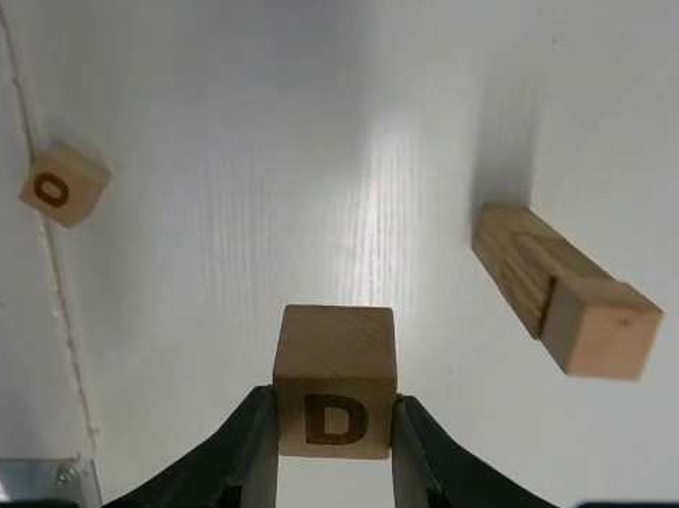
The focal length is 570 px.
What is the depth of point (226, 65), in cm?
29.6
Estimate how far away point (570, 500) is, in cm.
43.2
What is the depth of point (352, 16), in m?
0.287
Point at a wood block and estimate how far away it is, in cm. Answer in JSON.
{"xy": [336, 368], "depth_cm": 13.2}
